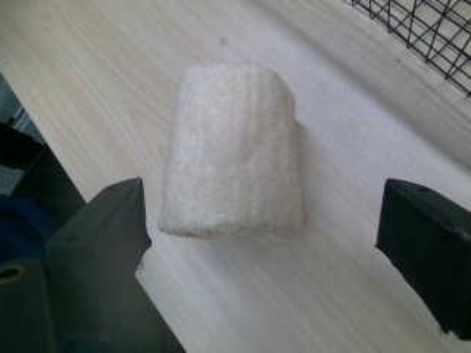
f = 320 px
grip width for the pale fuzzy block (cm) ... 5.7
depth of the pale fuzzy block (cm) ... 12.6
